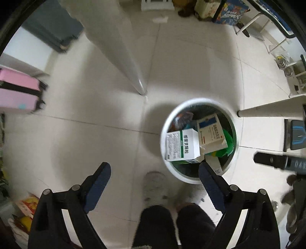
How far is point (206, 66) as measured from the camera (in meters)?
0.567

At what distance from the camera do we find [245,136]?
1.893 ft

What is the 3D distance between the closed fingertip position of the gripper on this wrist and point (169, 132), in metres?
0.202

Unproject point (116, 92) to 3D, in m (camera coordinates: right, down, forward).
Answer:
(-0.197, -0.195, 0.573)

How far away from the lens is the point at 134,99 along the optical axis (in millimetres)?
574

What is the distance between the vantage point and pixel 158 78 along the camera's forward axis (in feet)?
1.875

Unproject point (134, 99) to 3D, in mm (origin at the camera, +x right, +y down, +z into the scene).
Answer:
(-101, -154, 574)

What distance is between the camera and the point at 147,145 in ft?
1.902

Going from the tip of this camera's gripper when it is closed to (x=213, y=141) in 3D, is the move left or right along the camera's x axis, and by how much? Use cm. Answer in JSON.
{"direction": "right", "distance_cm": 15.8}

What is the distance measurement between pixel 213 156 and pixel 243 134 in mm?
459

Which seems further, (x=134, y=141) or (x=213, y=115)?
(x=134, y=141)

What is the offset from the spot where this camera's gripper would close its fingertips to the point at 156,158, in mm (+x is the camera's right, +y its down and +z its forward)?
(10, 109, 451)

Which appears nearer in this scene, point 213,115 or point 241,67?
point 213,115

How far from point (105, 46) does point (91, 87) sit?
0.530 metres

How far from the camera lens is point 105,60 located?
57.0 centimetres

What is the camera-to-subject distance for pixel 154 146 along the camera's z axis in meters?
0.580

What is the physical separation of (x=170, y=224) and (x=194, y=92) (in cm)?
63.4

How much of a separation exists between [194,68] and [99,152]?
2.297ft

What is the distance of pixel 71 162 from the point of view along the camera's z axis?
0.584m

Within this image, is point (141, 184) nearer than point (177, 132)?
No

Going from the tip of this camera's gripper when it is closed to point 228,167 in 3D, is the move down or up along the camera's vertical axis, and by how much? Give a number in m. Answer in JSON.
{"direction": "down", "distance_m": 0.085}

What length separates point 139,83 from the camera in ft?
1.311

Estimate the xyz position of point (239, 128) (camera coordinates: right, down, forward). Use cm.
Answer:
(51.4, -1.1, 57.5)

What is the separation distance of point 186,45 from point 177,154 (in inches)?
25.63

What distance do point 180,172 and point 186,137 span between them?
4.37 inches
